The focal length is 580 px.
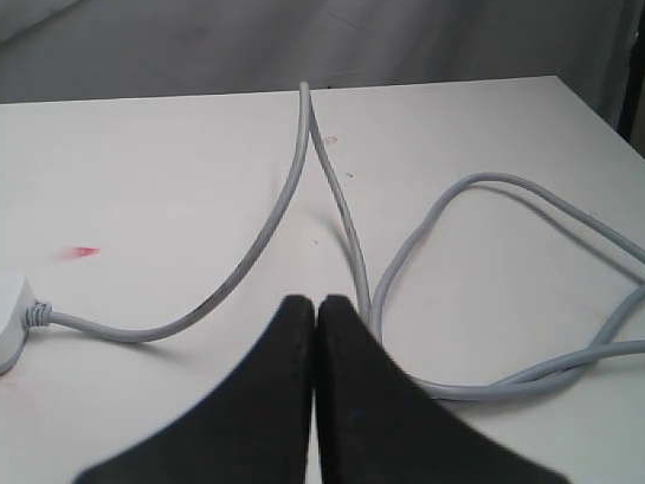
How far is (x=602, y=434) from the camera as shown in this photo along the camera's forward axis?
31.2cm

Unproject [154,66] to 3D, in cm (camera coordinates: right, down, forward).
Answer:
(-26.9, -28.0, 91.5)

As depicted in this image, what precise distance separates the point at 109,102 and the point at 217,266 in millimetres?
340

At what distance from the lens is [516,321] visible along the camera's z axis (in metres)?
0.38

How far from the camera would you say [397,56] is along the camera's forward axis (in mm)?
953

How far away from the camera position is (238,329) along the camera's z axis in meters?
0.37

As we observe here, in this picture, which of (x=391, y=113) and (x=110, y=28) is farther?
(x=110, y=28)

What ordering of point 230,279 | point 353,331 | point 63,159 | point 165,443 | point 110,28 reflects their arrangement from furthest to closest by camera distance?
point 110,28 → point 63,159 → point 230,279 → point 353,331 → point 165,443

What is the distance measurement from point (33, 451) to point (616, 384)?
31.4 centimetres

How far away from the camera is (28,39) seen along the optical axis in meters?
0.86

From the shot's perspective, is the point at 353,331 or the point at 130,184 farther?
the point at 130,184

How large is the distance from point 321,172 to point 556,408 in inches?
11.09

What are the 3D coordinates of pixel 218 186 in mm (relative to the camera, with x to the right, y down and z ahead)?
(-92, -49, 510)

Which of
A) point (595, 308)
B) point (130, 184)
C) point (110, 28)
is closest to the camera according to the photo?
point (595, 308)

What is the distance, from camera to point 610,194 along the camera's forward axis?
19.24 inches

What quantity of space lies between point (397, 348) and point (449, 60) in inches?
28.71

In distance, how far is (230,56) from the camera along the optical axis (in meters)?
0.93

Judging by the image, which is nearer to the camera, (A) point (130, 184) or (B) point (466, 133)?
(A) point (130, 184)

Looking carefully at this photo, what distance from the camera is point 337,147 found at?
1.851 ft

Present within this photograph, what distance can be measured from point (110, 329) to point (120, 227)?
0.12 metres

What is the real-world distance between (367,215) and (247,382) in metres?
0.39

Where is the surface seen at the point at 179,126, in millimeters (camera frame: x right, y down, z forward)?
(-151, -123, 607)

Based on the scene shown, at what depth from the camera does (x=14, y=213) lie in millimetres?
479
